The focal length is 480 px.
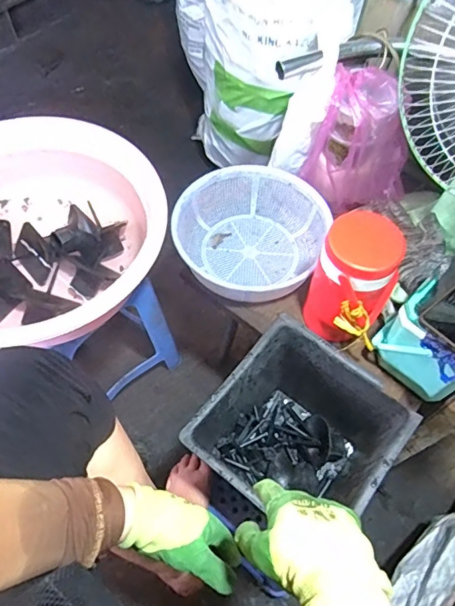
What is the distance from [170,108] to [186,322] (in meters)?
0.850

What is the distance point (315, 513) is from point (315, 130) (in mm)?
682

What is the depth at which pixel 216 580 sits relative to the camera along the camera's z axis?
0.482 metres

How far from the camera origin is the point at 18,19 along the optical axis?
1782 millimetres

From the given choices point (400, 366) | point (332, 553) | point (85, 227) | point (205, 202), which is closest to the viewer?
point (332, 553)

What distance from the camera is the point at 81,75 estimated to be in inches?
72.56

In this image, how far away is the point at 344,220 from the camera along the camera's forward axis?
66.8 centimetres

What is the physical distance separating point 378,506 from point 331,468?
389 millimetres

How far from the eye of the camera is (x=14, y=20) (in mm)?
1772

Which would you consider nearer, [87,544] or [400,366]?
[87,544]

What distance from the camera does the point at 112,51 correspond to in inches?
74.39

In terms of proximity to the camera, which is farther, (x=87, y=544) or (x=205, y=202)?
(x=205, y=202)

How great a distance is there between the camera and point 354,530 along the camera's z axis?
378 mm

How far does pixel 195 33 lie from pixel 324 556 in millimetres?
1599

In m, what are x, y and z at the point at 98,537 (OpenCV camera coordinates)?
(-0.113, 0.205, 0.424)

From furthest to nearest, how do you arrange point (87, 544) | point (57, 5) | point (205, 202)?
1. point (57, 5)
2. point (205, 202)
3. point (87, 544)

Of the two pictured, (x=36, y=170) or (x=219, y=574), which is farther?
(x=36, y=170)

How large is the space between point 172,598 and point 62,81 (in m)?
1.745

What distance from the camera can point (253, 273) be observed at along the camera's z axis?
0.864 meters

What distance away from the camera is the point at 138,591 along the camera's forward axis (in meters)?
1.022

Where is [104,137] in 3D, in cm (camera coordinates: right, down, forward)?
(-21.2, -28.5, 83.4)

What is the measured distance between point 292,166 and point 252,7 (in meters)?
0.357

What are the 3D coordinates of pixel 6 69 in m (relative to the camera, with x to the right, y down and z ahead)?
(-0.815, -0.860, 1.786)
